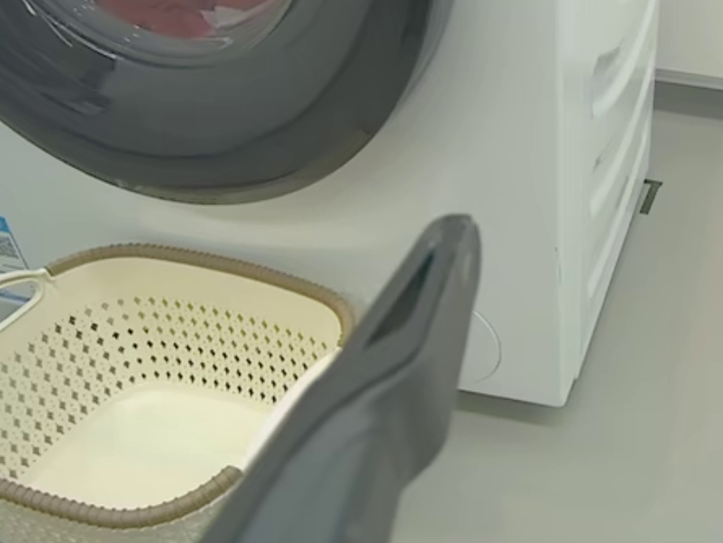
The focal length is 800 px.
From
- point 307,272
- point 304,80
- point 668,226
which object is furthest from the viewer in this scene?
point 668,226

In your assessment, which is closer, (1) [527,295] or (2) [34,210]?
(1) [527,295]

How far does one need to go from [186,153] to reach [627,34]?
1.225 ft

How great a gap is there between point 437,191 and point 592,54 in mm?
149

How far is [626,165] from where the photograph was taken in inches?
31.06

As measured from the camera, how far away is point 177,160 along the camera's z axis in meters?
0.621

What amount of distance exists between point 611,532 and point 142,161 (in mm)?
440

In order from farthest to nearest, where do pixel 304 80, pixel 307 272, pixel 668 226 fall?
pixel 668 226 → pixel 307 272 → pixel 304 80

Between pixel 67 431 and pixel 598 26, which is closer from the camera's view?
pixel 598 26

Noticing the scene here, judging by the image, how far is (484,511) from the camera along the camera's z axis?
25.51 inches

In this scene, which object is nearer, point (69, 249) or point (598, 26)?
point (598, 26)

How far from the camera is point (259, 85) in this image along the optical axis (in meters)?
0.569

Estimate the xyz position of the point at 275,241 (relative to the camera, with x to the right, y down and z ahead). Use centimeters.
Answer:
(-6.4, -2.6, 69.1)

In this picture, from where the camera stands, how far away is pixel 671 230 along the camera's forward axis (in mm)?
902

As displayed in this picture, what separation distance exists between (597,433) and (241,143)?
373mm

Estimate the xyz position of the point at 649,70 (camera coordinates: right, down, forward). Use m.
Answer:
(0.306, -0.222, 0.834)

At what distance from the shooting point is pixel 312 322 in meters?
0.689

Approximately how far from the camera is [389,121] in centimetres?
57.5

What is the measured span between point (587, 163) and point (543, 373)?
18.3 centimetres

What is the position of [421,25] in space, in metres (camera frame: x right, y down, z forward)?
(0.034, -0.144, 0.476)

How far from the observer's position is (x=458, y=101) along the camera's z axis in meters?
0.540

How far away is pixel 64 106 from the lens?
0.645 meters

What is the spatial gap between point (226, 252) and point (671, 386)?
406 mm
